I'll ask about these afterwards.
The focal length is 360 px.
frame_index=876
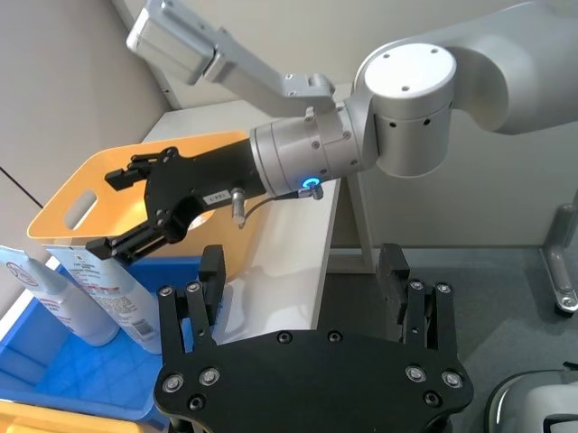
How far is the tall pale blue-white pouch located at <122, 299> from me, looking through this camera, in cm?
About 35.6cm.
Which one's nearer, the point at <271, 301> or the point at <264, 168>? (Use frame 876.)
The point at <264, 168>.
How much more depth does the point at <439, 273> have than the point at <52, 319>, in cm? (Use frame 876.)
About 81.6cm.
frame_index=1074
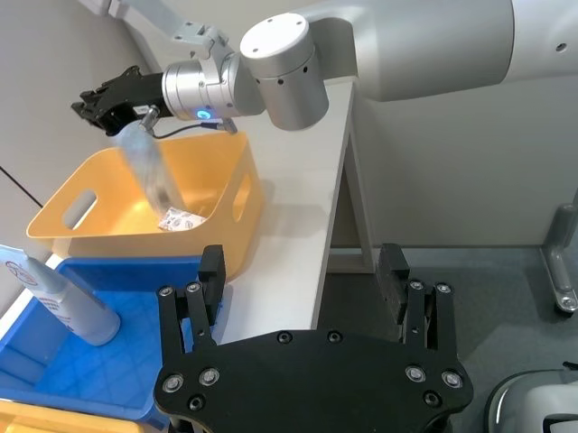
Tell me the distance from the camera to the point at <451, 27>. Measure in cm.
About 25.2cm.
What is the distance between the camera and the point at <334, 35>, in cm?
About 28.6cm.
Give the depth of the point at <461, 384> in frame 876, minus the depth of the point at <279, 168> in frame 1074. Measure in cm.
-54.9cm.
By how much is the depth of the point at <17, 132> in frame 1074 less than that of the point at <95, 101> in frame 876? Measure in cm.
13.4cm.
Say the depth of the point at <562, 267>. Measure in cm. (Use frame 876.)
About 107.9cm.
